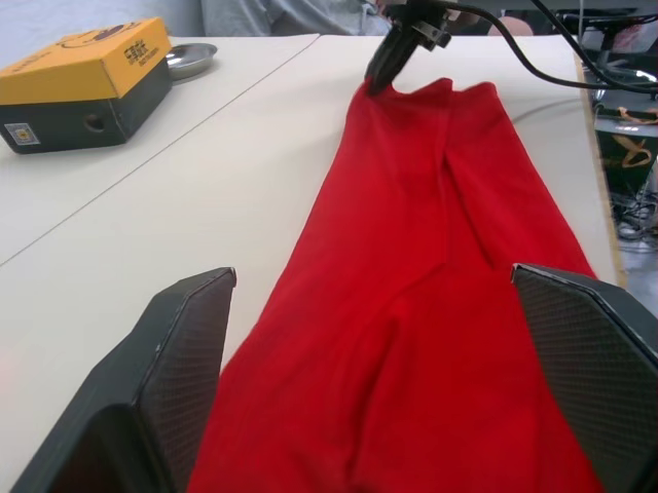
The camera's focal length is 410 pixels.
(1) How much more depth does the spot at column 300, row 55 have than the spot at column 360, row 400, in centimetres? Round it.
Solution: 51 centimeters
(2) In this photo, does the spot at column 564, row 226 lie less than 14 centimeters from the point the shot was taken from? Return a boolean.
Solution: False
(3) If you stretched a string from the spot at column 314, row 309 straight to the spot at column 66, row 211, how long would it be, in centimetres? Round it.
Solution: 26 centimeters
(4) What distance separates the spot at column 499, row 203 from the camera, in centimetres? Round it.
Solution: 26 centimeters
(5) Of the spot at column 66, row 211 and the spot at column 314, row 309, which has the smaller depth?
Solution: The spot at column 314, row 309
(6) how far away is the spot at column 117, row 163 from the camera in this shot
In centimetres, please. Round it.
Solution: 41 centimeters
